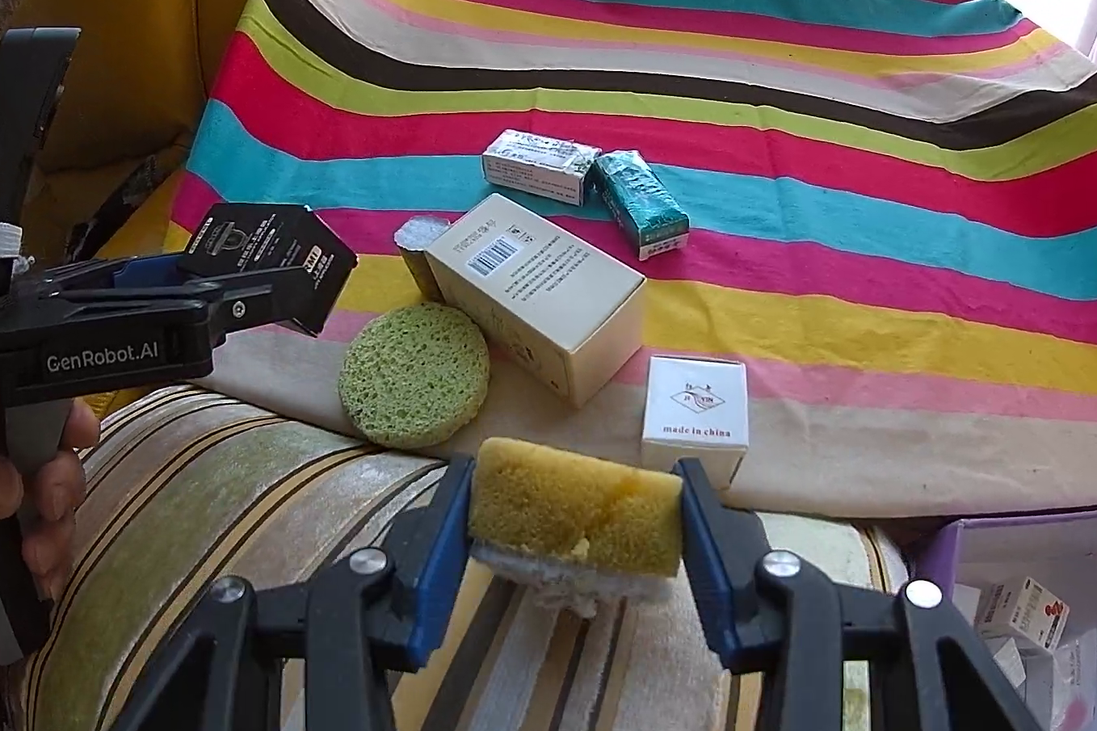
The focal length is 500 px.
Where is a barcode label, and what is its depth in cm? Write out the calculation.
Pixel: (504, 249)
Endpoints: (474, 271), (512, 241)
Apparent size = sqrt((512 - 474)^2 + (271 - 241)^2) = 48 px
Physical size ≈ 2.3 cm
Distance = focal length * physical size / apparent size = 500 * 2.3 / 48 = 24.0 cm
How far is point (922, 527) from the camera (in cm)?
18.9
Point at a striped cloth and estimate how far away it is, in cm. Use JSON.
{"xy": [926, 252], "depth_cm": 27.6}
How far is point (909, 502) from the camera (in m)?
0.190
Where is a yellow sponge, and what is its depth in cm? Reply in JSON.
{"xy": [549, 507], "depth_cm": 9.9}
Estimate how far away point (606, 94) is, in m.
0.394
